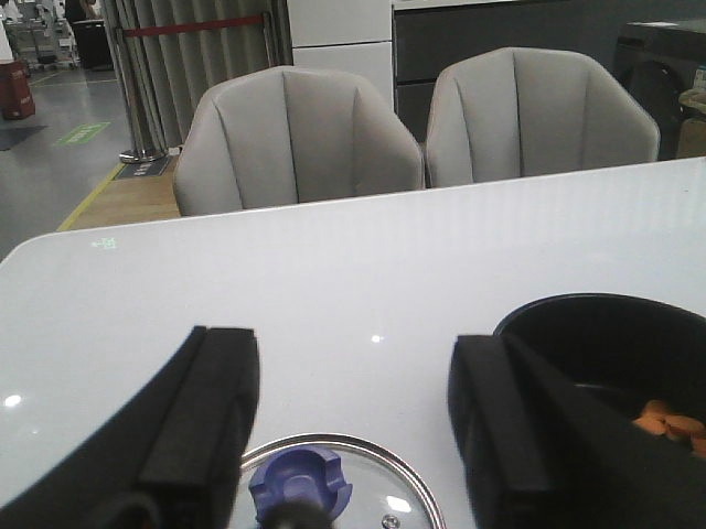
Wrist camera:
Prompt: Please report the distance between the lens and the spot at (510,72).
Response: The camera is 1186 mm from the spot at (510,72).

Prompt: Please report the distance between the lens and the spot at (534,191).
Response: The camera is 852 mm from the spot at (534,191).

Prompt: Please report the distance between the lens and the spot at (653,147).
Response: The camera is 1088 mm from the spot at (653,147).

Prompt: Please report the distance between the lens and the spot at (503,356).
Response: The camera is 102 mm from the spot at (503,356).

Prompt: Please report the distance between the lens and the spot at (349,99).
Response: The camera is 1107 mm from the spot at (349,99).

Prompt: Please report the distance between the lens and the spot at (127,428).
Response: The camera is 79 mm from the spot at (127,428).

